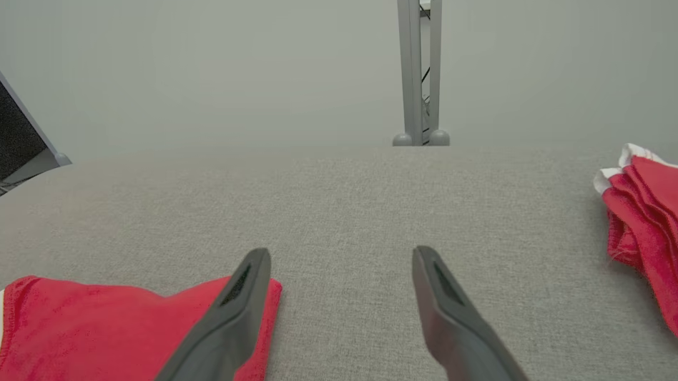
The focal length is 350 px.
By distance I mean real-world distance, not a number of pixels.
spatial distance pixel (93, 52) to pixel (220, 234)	72.1 centimetres
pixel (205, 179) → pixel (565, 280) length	39.1 centimetres
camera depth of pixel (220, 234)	33.5 centimetres
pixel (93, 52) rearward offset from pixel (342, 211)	46.2 centimetres
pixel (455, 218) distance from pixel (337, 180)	13.9 centimetres
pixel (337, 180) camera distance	39.0 centimetres
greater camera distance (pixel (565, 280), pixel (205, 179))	Pixel (205, 179)
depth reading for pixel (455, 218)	30.3 centimetres
